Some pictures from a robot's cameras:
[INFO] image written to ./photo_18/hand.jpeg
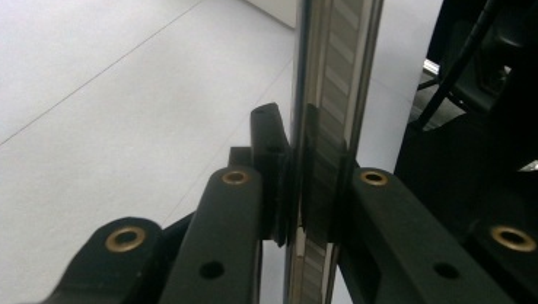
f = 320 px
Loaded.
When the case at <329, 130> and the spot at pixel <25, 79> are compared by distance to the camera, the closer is the case at <329, 130>.
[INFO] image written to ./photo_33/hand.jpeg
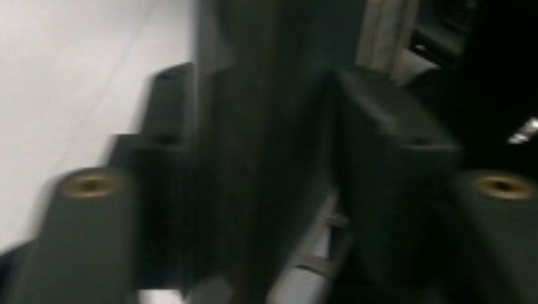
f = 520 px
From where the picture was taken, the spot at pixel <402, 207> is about 0.080 meters away.
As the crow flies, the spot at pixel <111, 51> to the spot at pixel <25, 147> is 0.066 meters.
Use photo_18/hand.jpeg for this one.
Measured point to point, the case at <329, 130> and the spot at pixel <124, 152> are 0.142 meters apart.
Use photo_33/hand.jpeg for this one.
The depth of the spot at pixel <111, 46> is 0.236 meters.
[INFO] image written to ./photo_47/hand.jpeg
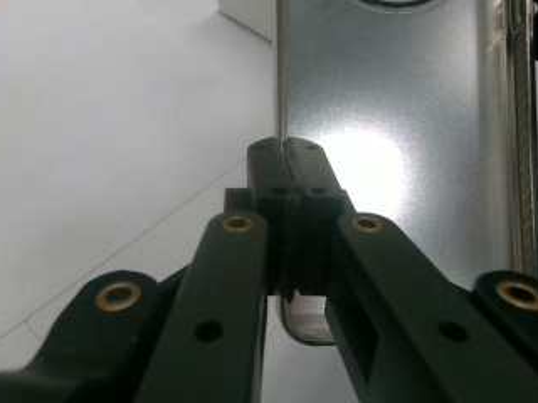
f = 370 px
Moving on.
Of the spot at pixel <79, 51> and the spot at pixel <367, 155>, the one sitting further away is the spot at pixel <79, 51>.
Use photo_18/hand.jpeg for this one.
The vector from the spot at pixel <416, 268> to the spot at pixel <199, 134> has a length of 0.164 meters.
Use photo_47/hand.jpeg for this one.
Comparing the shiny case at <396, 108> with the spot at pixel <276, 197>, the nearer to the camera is the spot at pixel <276, 197>.
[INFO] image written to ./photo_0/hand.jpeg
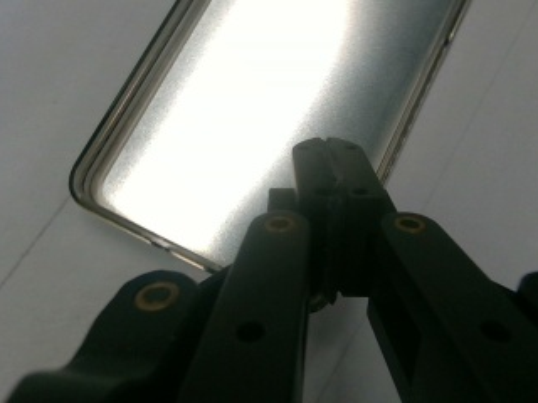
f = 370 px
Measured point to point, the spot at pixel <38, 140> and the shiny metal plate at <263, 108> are 0.069 meters apart.
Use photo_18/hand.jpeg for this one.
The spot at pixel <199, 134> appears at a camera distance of 0.199 meters.
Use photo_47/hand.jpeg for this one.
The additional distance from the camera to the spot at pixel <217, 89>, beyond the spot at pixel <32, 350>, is 0.146 meters.
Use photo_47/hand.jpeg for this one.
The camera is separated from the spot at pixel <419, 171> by 0.150 meters.
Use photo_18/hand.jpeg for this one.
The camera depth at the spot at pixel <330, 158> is 0.077 meters.
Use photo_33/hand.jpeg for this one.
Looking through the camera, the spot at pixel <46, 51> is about 0.220 meters away.
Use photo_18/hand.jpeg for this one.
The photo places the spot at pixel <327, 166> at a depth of 0.078 meters.
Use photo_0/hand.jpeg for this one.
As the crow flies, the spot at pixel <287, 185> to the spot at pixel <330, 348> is 0.050 meters.
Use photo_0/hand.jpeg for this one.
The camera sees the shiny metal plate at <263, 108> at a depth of 0.117 meters.
